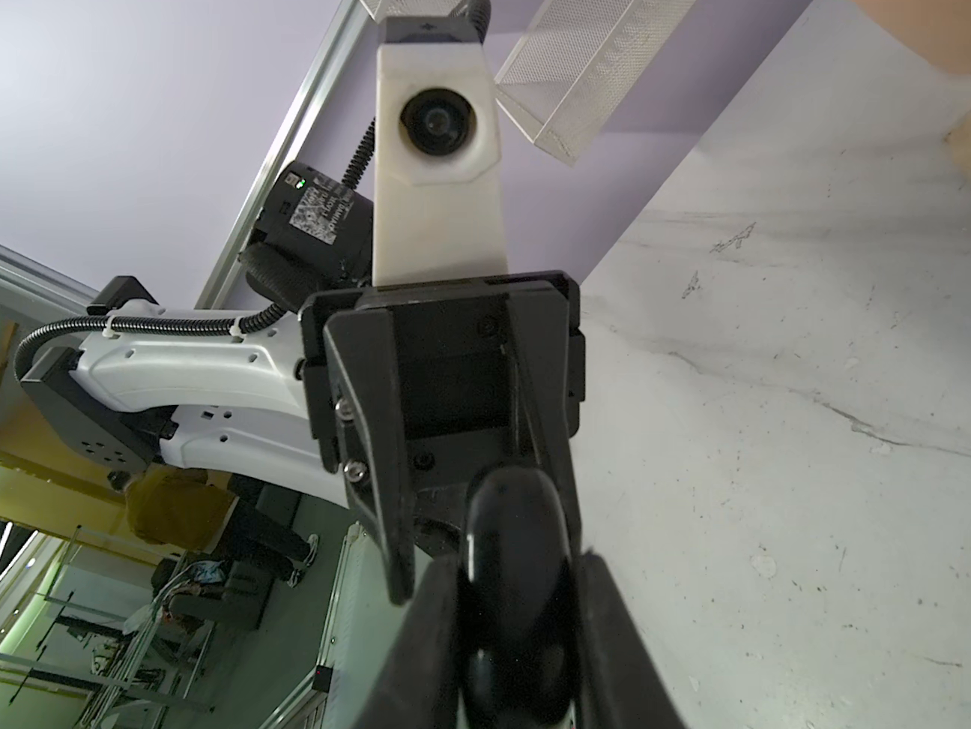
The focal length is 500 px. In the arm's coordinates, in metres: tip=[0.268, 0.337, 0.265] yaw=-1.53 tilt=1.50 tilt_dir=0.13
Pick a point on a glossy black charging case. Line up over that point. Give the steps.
Glossy black charging case: pixel (514, 607)
Spot straight below the gripper: below the image
Gap right in the image ≈ 0.009 m
Gap up in the image ≈ -0.009 m (as if seen from straight overhead; perspective puts the point's pixel above the landing spot)
Image right, in the arm's axes = (cos(yaw), sin(yaw)) = (cos(-1.53), sin(-1.53)) = (0.041, -0.999)
Image up, in the arm's axes = (-sin(yaw), cos(yaw)) = (0.999, 0.041)
Move = gap right × image right + gap up × image up = 0.009 × (0.041, -0.999) + (-0.009) × (0.999, 0.041) = (-0.009, -0.009) m
Target = tip + move = (0.268, 0.337) + (-0.009, -0.009) = (0.259, 0.328) m
Distance to move = √((-0.009)² + (-0.009)²) = 0.013 m
Lined up to begin with (within 0.02 m)? 0.013 < 0.02, so yes
